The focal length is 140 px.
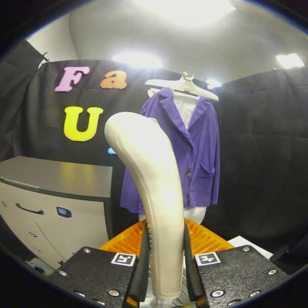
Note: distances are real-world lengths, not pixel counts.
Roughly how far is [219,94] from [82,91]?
0.963 meters

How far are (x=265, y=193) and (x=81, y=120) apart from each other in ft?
3.354

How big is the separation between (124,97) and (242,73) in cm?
82.8

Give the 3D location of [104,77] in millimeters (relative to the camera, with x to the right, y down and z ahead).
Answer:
(-311, -539, 705)

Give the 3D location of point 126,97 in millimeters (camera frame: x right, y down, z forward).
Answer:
(-171, -385, 760)

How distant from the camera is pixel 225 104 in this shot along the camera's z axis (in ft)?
2.745

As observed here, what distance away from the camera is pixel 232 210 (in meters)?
0.614

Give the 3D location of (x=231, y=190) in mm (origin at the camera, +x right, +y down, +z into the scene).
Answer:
(424, 232, 661)

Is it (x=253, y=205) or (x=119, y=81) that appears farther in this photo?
(x=119, y=81)

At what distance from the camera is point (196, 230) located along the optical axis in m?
0.101

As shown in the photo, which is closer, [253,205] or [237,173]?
[253,205]

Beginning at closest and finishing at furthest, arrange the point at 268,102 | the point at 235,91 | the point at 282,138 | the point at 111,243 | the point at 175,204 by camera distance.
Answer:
1. the point at 111,243
2. the point at 175,204
3. the point at 282,138
4. the point at 268,102
5. the point at 235,91

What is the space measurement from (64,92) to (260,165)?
3.752 feet

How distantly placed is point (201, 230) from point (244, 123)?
2.582ft

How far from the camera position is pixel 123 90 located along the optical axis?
748mm

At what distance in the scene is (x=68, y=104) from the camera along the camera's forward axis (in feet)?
2.124

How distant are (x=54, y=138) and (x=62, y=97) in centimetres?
27.1

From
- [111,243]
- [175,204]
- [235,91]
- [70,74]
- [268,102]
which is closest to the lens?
[111,243]

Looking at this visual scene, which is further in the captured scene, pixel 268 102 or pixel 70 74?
pixel 70 74

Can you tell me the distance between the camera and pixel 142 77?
2.559ft

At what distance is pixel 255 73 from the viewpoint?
560mm

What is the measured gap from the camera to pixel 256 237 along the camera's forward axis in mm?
407

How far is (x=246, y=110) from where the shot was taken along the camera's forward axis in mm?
650
